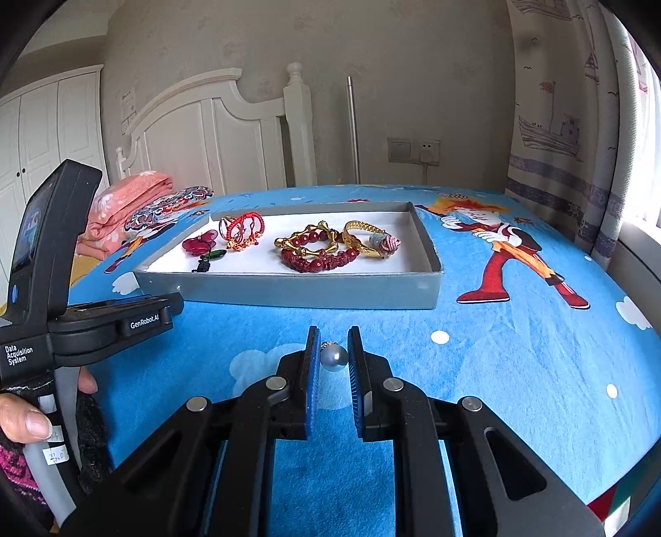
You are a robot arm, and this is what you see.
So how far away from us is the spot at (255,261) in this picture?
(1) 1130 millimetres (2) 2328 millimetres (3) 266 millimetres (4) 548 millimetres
3
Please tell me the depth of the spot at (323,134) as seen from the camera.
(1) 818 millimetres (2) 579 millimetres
1
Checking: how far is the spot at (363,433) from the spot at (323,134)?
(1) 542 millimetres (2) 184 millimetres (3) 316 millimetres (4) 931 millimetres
4
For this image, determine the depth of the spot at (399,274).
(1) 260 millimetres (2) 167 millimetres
2
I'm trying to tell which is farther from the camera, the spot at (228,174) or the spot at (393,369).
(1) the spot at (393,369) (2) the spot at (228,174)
2
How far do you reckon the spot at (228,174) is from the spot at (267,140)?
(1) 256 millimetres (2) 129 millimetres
1
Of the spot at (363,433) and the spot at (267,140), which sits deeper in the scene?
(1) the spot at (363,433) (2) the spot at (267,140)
2
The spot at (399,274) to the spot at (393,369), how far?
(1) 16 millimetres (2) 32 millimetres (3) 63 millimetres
3
